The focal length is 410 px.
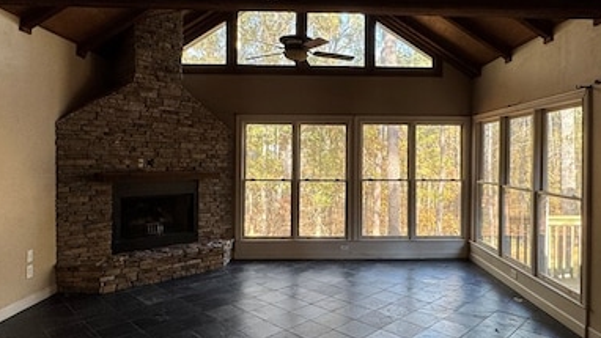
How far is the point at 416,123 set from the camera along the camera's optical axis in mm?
6503

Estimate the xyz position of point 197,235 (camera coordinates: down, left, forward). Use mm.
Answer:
(943, 1457, 6169)

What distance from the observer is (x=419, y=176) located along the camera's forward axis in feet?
21.5

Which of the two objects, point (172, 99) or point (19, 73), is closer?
point (19, 73)

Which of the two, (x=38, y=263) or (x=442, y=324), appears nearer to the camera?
(x=442, y=324)

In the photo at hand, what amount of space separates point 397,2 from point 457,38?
8.94 ft

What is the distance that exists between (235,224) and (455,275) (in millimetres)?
3351

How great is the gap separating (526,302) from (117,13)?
592cm

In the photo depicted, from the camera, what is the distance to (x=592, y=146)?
3.57 meters

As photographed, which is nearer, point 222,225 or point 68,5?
point 68,5

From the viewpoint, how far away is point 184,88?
240 inches

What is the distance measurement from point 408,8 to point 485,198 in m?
3.72

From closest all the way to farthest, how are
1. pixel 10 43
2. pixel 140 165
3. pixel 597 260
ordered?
pixel 597 260 < pixel 10 43 < pixel 140 165

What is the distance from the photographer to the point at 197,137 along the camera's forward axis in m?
6.09

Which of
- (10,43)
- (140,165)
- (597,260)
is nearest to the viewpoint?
(597,260)

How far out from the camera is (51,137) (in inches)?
199

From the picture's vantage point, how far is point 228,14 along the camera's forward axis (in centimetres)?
647

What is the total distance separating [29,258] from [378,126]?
4.85 meters

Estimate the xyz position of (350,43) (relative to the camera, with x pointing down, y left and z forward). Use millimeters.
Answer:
(-2040, -825, 6562)

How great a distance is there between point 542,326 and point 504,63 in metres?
3.31

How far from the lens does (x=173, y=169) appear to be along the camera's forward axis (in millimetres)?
5900

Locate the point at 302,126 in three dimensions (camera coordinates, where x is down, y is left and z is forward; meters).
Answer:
(-0.69, -0.07, 6.62)

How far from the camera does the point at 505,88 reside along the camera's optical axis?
17.3 ft
